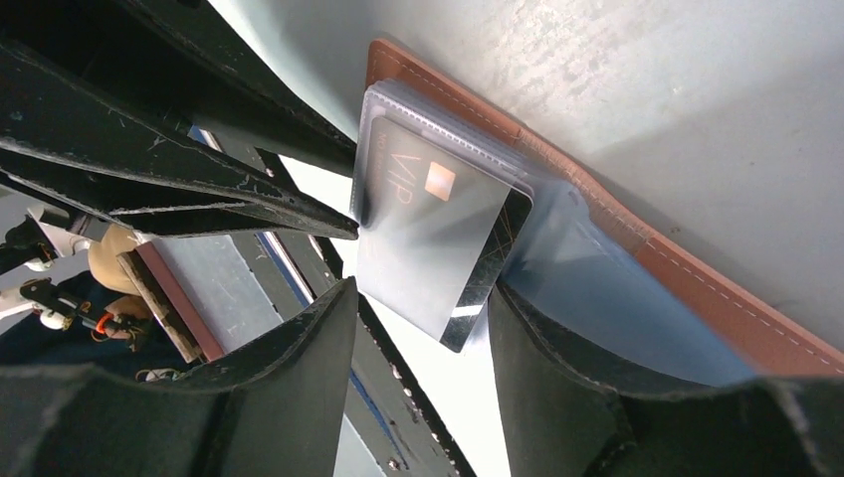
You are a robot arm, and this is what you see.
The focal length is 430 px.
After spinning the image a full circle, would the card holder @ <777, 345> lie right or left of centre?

right

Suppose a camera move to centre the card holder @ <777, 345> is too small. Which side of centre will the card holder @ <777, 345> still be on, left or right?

right

